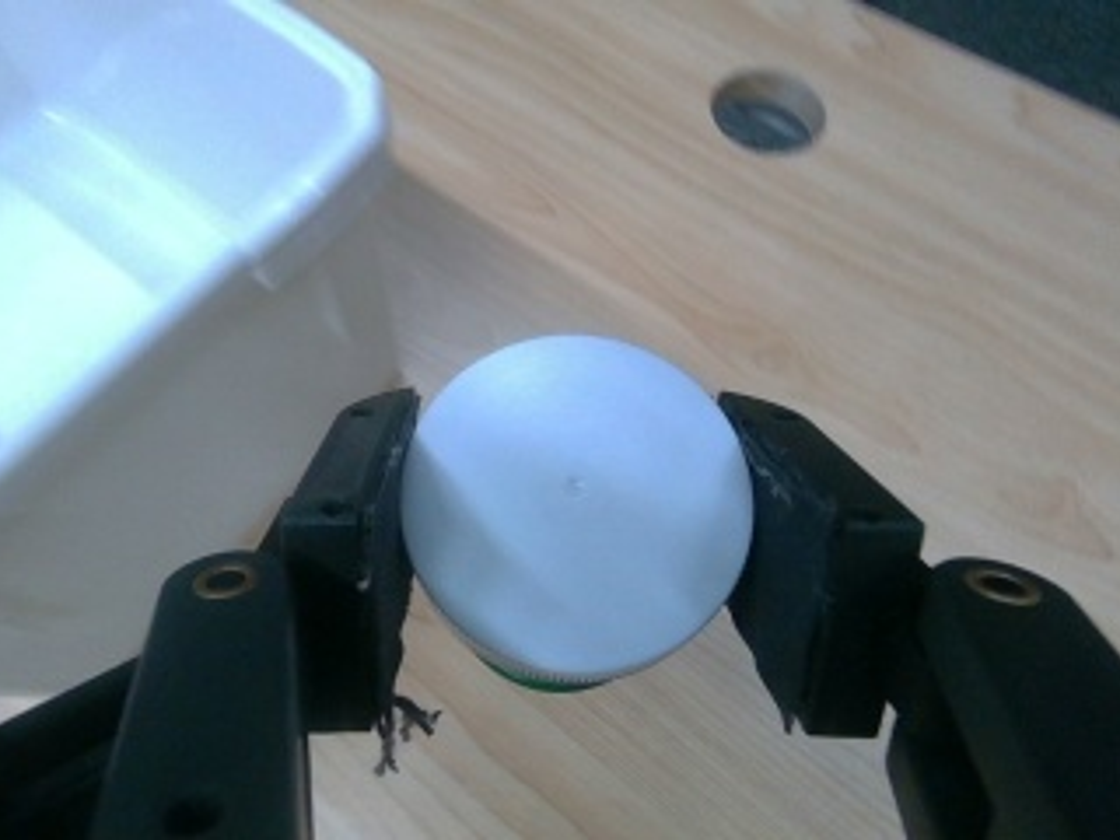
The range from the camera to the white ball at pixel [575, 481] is 8.8 cm.
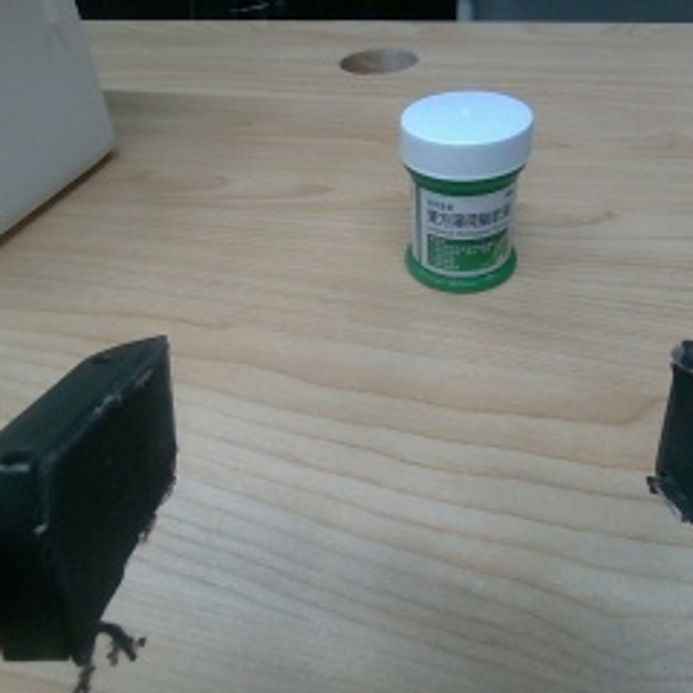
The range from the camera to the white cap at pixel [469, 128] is 18.6 cm.
